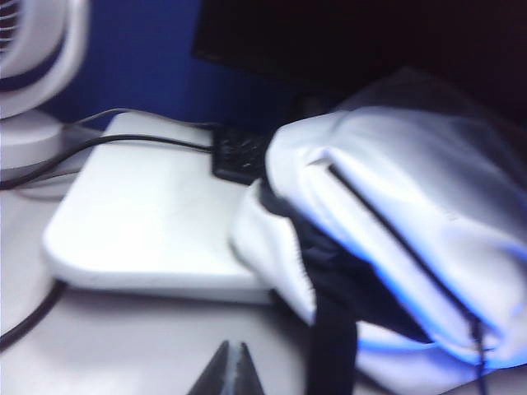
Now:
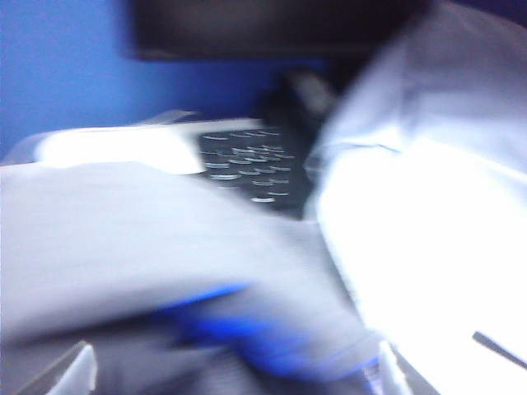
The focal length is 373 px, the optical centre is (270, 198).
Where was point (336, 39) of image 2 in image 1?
[326, 81]
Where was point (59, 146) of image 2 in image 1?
[126, 115]
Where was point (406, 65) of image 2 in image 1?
[366, 98]
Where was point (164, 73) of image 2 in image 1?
[210, 90]
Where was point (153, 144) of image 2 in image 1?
[187, 131]
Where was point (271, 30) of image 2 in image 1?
[281, 62]
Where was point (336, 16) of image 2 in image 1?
[327, 64]
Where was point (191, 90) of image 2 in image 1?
[225, 108]
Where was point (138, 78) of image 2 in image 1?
[192, 89]
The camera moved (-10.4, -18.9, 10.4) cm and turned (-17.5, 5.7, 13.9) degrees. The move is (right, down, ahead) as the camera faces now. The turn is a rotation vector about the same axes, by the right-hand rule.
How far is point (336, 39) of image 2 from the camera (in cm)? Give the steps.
Match in image 1: (326, 81)
Lens distortion: small
Without the rotation = (326, 81) rotated by (17.5, -5.7, -13.9) degrees = (245, -68)
Disparity in y = -68 - 39 = -107 px
Pixels from centre = -68 - 198 = -266 px
Depth = (focal length × move down - pixels from centre × move ahead) / disparity = (373 × (-18.9) - (-266) × 10.4) / (-107) = (-7049.7 - (-2766.4)) / (-107) = -4283.3 / (-107) = 40.0 cm
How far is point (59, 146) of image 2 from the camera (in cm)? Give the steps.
Match in image 1: (126, 115)
Lens distortion: small
Without the rotation = (126, 115) rotated by (17.5, -5.7, -13.9) degrees = (28, 26)
Disparity in y = 26 - 146 = -120 px
Pixels from centre = 26 - 198 = -172 px
Depth = (focal length × move down - pixels from centre × move ahead) / disparity = (373 × (-18.9) - (-172) × 10.4) / (-120) = (-7049.7 - (-1788.8)) / (-120) = -5260.9 / (-120) = 43.8 cm
